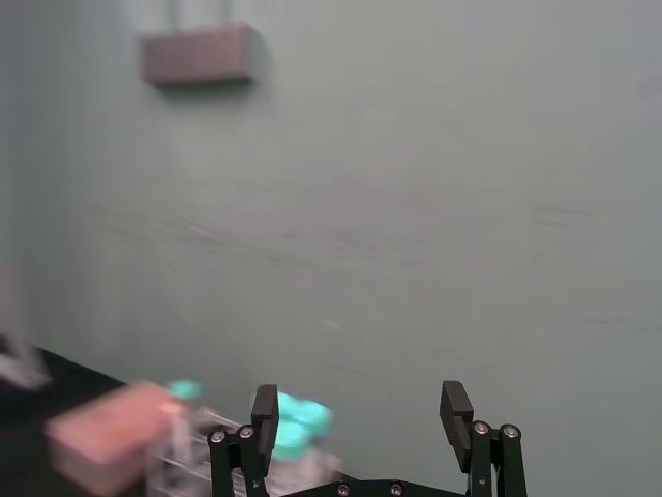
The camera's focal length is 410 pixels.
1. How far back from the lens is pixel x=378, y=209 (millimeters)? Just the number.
542
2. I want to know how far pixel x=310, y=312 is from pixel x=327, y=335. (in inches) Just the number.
1.7
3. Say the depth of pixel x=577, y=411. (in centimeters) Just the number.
49.0
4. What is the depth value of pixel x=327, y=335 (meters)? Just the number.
0.609
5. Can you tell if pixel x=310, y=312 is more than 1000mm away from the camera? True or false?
false
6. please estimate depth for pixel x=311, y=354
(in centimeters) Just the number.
62.5
